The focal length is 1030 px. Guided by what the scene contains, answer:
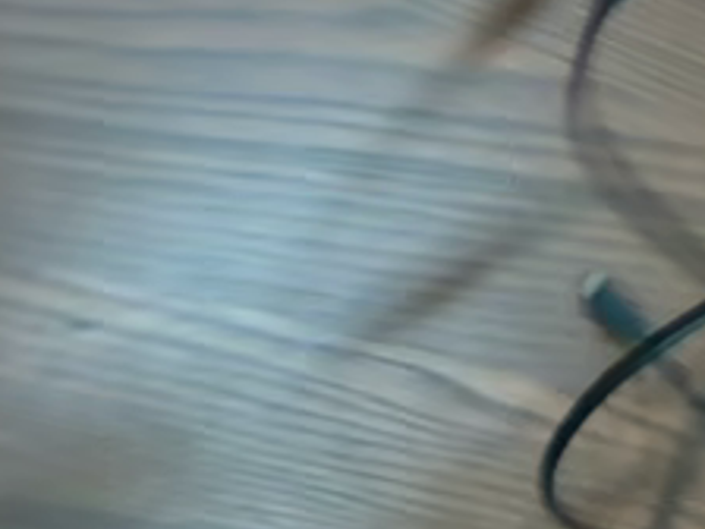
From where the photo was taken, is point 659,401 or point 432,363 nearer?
point 432,363

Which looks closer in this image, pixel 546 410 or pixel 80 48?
pixel 80 48

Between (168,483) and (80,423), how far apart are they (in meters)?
0.03

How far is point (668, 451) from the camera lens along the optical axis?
0.40 meters

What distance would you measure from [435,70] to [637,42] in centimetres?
8.7

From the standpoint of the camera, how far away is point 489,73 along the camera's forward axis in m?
0.38

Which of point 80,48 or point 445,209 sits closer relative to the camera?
point 80,48

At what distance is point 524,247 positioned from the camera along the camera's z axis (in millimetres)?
383

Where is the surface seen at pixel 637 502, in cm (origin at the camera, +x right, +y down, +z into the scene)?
(11.3, 9.5, 39.2)

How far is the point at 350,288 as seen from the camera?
0.36m

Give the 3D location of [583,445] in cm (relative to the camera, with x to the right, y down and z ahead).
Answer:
(9.0, 7.0, 38.7)

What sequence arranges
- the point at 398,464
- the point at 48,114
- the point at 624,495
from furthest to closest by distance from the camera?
1. the point at 624,495
2. the point at 398,464
3. the point at 48,114

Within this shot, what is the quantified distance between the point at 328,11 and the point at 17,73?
103 mm

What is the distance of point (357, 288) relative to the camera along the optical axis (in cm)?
36.5

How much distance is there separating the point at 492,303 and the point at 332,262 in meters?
0.06

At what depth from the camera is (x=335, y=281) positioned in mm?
363

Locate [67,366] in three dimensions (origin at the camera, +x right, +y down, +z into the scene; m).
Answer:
(-0.088, 0.033, 0.338)

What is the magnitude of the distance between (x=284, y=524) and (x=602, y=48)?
0.708ft

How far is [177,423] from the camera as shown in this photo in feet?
1.13

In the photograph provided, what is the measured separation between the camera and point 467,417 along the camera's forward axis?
1.226 ft

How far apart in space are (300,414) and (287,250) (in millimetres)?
56

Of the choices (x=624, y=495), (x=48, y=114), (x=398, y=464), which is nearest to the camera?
(x=48, y=114)

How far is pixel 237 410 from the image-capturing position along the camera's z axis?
0.35m
